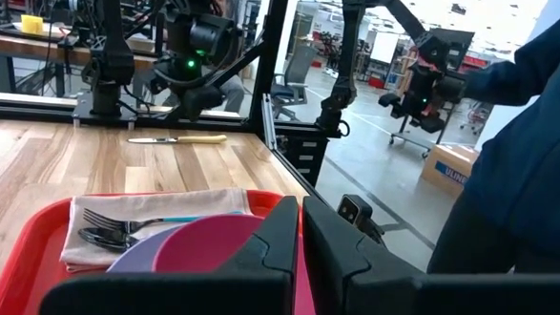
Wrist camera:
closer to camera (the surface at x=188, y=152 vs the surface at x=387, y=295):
the surface at x=387, y=295
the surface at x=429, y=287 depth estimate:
1.4 inches
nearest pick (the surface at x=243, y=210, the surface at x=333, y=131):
the surface at x=243, y=210
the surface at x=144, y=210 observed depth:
16.5 inches
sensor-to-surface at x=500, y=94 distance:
25.7 inches
